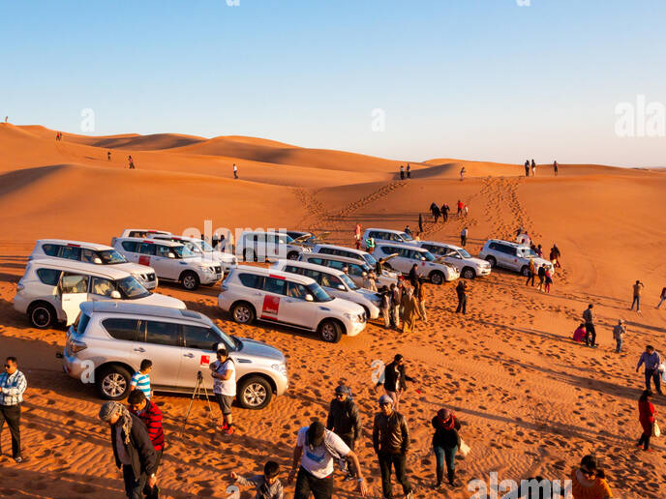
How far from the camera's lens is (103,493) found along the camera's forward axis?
8.65 metres

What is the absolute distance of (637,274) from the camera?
126ft

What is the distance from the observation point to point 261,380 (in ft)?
41.9

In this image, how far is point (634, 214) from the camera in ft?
173

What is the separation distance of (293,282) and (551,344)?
9.17 m

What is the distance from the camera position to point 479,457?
40.7 ft

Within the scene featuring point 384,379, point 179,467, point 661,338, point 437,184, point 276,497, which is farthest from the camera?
point 437,184

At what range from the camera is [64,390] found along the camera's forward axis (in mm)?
12330

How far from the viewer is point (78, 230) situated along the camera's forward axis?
42938 millimetres

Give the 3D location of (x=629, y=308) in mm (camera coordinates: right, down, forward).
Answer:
(12713, 2691, 30900)

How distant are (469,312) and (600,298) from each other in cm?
967

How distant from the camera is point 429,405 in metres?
14.8

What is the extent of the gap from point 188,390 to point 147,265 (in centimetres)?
1174

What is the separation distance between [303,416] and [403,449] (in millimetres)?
3536

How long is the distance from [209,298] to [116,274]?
618cm

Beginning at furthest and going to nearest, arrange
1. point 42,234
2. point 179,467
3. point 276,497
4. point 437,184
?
1. point 437,184
2. point 42,234
3. point 179,467
4. point 276,497

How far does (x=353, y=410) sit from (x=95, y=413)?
4918 millimetres

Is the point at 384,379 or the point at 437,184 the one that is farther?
the point at 437,184

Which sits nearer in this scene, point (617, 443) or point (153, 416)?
point (153, 416)

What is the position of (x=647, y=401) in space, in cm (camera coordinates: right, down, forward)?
(612, 306, 1395)

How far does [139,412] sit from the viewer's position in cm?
801

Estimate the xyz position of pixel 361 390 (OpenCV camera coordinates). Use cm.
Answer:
(61, 323, 1511)

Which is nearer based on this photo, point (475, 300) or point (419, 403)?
point (419, 403)
